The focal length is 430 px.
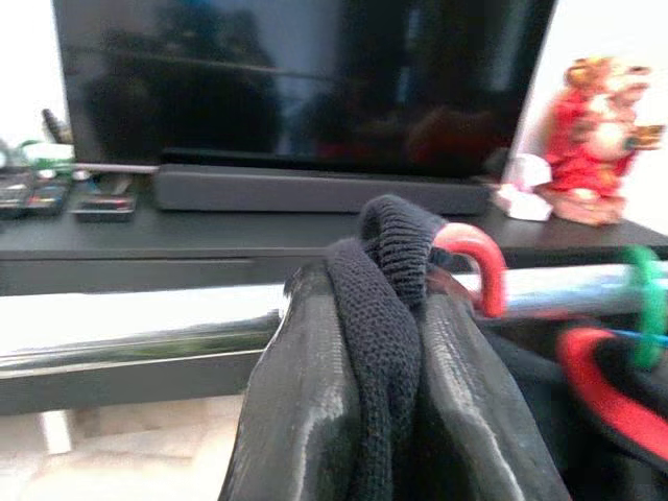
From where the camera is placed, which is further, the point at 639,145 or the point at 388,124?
the point at 639,145

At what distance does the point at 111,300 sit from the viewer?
9.8cm

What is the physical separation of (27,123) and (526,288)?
1.082 m

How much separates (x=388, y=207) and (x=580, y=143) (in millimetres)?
1243

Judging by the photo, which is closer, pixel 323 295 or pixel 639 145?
pixel 323 295

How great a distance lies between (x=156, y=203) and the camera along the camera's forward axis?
0.814 metres

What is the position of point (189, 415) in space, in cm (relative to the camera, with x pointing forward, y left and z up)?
(104.4, 37.8, -41.6)

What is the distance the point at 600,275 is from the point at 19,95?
1087 mm

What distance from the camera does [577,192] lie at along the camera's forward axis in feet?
3.798

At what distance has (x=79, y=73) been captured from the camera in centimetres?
74.8

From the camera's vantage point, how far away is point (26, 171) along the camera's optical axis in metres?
0.854

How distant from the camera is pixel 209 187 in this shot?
820 millimetres

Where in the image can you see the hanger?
(492, 271)

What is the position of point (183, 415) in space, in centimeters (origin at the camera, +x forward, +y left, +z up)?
(104.2, 39.3, -41.5)

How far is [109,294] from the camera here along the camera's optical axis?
0.100 m

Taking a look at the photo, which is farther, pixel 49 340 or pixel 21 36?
pixel 21 36

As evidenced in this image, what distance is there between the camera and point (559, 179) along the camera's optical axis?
1182 millimetres

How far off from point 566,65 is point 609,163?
29.5cm
